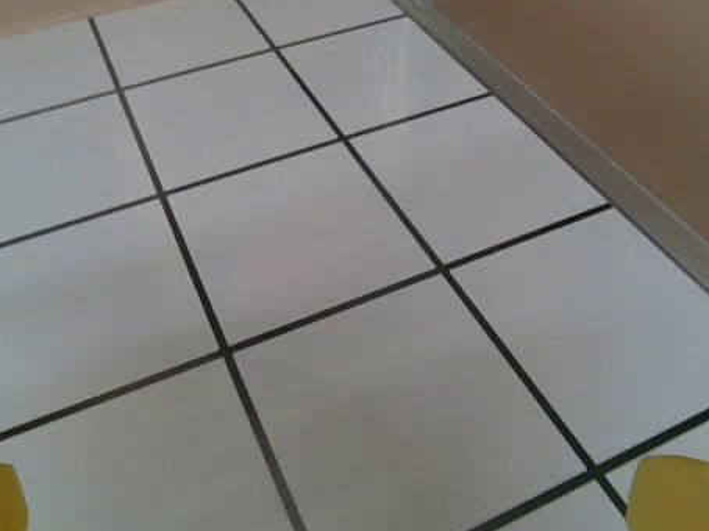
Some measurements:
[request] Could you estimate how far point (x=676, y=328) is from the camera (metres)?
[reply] 0.256
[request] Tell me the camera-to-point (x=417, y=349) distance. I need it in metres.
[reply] 0.246
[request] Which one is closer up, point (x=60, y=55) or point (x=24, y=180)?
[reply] point (x=24, y=180)
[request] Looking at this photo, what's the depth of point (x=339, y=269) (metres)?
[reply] 0.272
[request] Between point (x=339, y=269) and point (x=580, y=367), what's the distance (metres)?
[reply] 0.105
